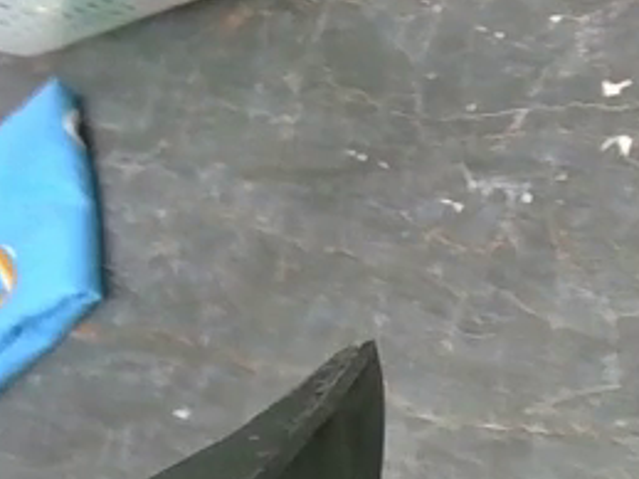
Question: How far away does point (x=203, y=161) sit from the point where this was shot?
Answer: Approximately 0.528 m.

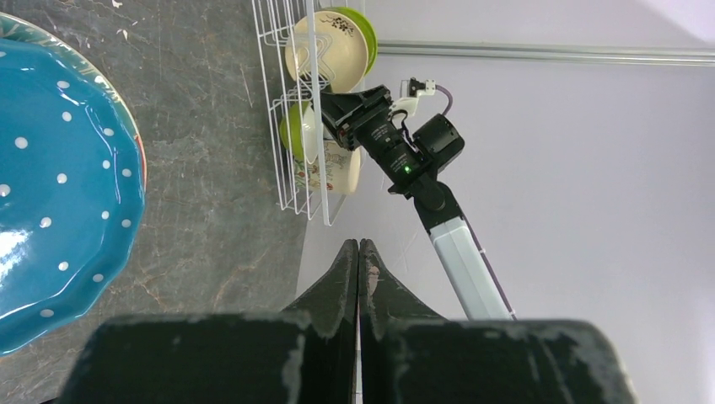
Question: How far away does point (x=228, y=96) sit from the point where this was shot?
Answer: Approximately 0.507 m.

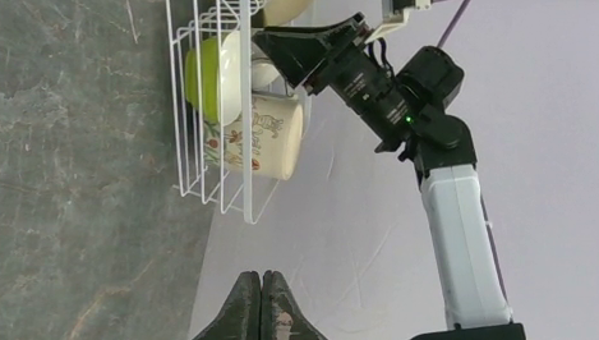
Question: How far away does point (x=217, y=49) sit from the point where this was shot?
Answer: Approximately 0.606 m.

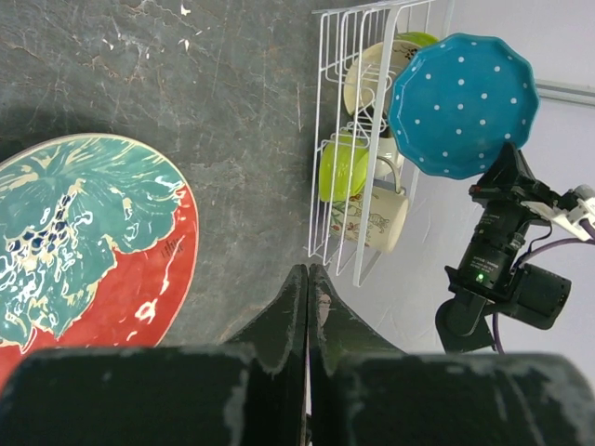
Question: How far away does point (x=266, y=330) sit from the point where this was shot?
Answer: Approximately 0.086 m.

